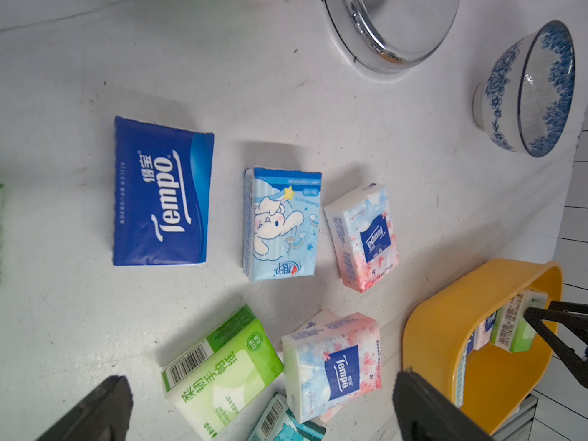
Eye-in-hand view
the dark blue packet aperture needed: 5.0 cm
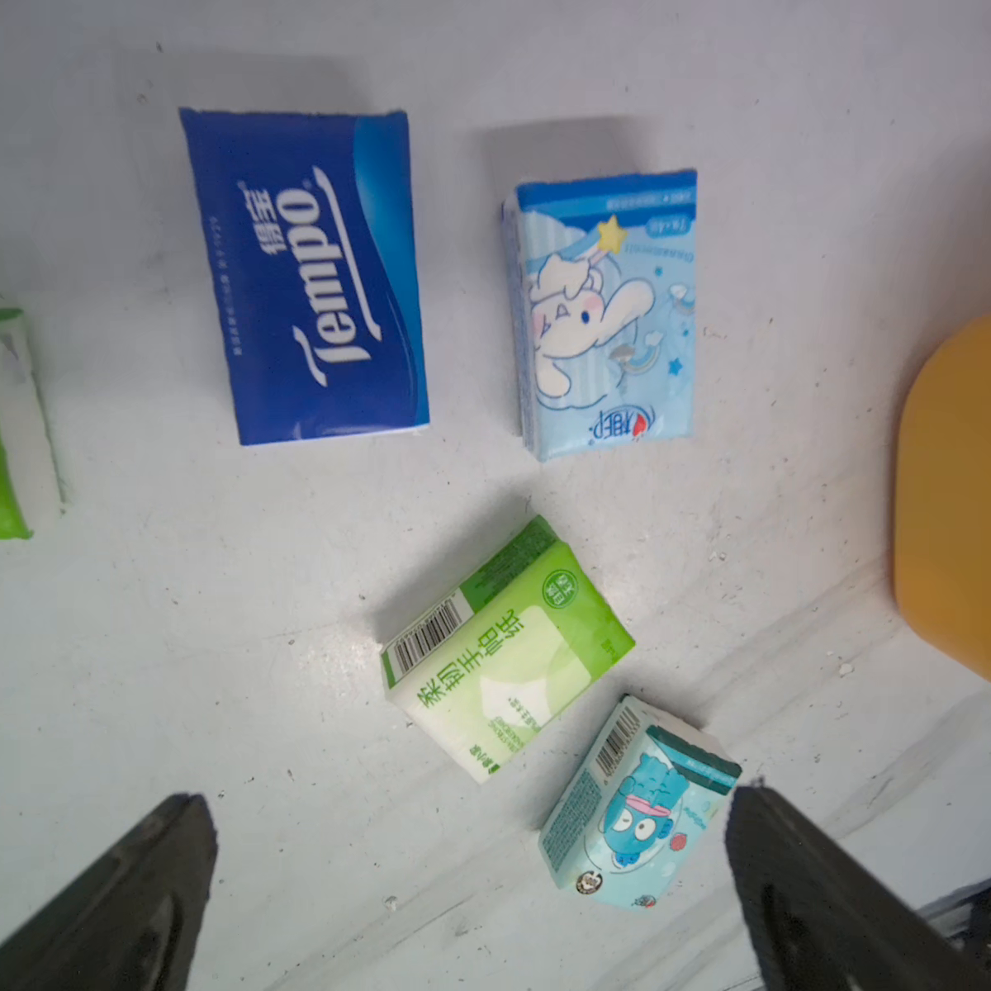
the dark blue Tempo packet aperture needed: 4.9 cm
